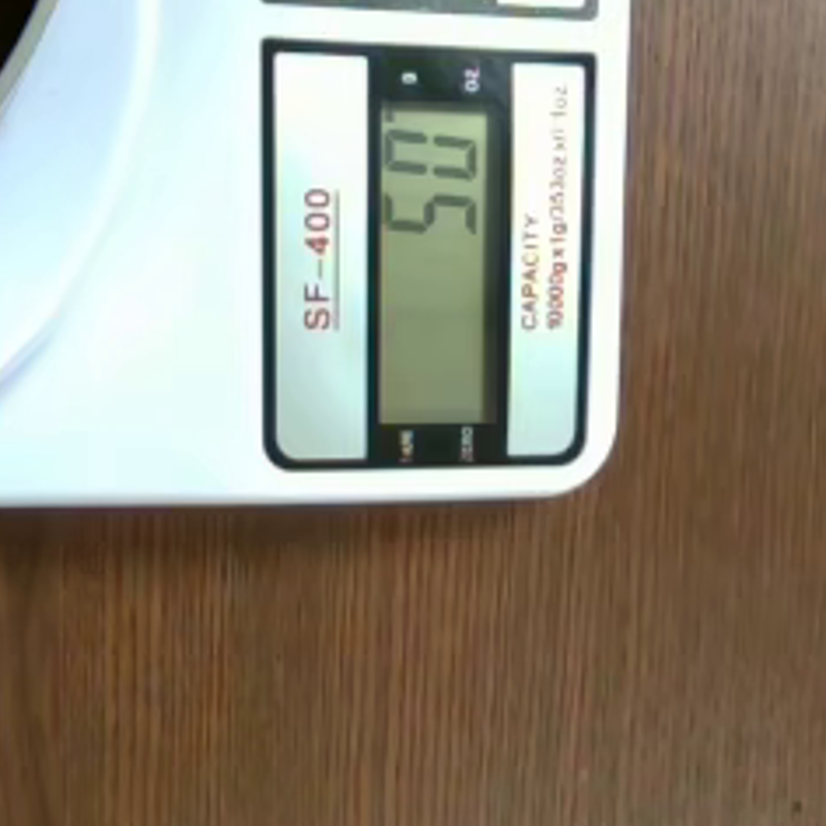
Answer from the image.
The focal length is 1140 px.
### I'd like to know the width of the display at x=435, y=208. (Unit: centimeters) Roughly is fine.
Approximately 2 centimeters.

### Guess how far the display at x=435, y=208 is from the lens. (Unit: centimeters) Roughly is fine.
Approximately 19 centimeters.

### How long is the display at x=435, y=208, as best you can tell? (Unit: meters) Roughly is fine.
I'd say 0.05 meters.

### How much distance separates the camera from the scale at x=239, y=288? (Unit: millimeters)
About 184 millimeters.

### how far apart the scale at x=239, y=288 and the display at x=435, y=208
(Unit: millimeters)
Roughly 35 millimeters.

